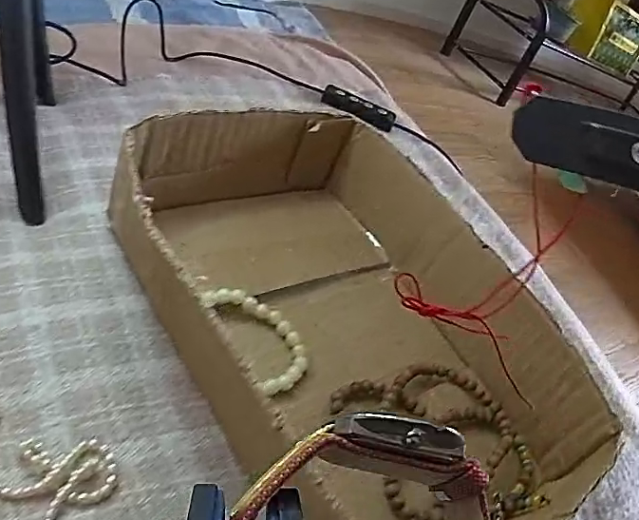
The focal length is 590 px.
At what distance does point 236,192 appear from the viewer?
0.36m

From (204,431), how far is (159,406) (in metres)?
0.02

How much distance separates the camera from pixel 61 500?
194 millimetres

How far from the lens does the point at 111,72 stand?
0.44 metres

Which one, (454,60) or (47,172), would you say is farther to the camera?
(454,60)

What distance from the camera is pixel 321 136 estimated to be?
37.1cm

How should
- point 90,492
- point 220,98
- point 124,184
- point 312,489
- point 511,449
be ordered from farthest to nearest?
1. point 220,98
2. point 511,449
3. point 124,184
4. point 90,492
5. point 312,489

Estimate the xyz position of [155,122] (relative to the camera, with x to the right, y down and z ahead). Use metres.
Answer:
(-0.083, -0.073, 0.291)

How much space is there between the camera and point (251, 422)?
0.21 metres

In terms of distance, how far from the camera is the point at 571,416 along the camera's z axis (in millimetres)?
285

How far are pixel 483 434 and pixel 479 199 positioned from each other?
0.831 feet

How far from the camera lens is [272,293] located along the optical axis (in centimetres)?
31.4

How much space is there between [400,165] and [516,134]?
21.2 centimetres

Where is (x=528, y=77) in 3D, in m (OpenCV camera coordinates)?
(0.828, -0.733, 2.135)

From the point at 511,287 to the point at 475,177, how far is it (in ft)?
3.49

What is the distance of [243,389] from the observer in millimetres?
205

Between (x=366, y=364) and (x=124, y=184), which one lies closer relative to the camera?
(x=124, y=184)
